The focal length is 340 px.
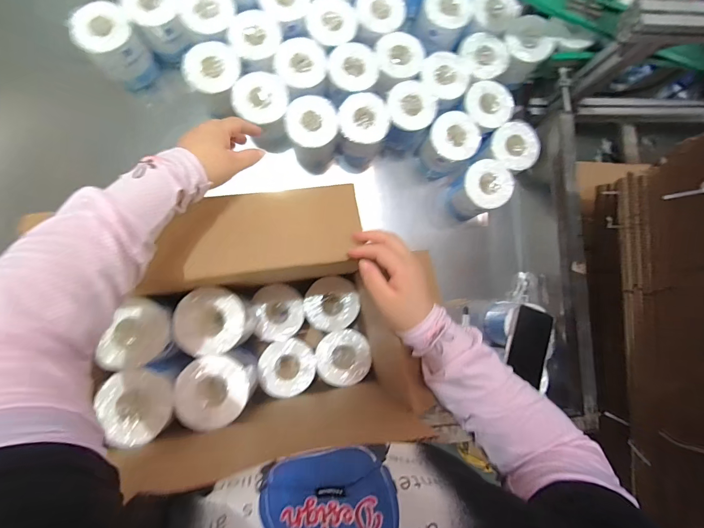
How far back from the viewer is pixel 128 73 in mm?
685

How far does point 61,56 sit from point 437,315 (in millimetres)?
1270

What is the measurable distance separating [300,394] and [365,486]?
0.368 m

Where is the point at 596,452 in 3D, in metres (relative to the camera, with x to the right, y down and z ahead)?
(0.256, 0.198, 0.353)

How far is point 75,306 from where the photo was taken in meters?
0.268

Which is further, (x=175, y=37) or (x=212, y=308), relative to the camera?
(x=175, y=37)

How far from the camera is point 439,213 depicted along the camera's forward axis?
83.1 centimetres

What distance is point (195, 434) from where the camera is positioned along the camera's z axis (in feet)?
1.510

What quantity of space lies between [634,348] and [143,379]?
79.3 cm

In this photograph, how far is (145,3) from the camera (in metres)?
0.645

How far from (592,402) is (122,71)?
1118 millimetres

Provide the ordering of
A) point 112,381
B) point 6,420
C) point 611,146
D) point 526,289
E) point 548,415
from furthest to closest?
point 611,146 → point 526,289 → point 112,381 → point 548,415 → point 6,420

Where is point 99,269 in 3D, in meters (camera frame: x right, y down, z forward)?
(-0.211, 0.005, 0.282)

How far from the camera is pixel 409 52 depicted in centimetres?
68.0

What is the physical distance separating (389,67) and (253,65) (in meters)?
0.270

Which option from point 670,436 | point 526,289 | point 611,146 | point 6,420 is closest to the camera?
point 6,420

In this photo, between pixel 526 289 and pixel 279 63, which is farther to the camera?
pixel 526 289

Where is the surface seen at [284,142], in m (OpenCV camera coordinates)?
(-0.148, -0.265, 0.737)

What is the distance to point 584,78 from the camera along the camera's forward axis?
0.705 metres

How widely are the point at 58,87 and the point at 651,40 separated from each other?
4.747ft

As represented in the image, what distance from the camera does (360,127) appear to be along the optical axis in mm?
663

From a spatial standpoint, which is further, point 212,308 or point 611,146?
point 611,146

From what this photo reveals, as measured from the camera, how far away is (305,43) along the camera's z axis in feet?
2.188
